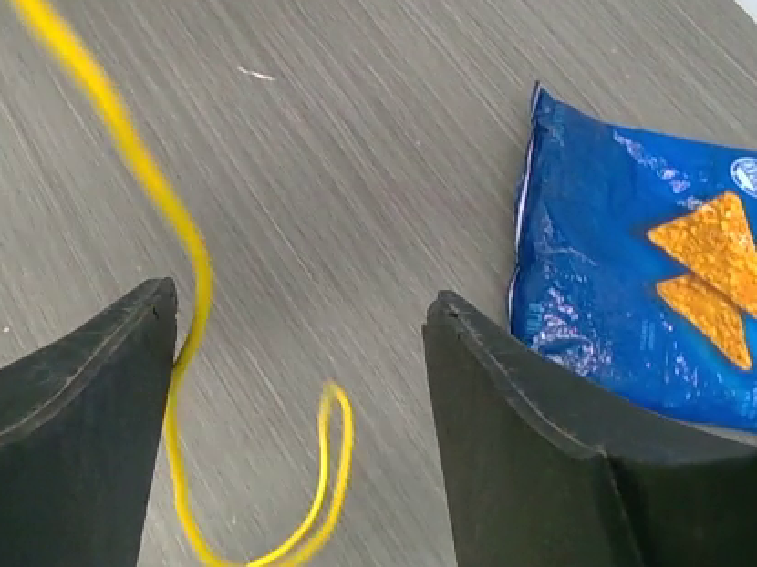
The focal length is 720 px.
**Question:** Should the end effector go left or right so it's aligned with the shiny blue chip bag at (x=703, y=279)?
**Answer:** I'm going with right.

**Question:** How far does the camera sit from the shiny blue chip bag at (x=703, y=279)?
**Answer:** The camera is 15.3 inches from the shiny blue chip bag at (x=703, y=279).

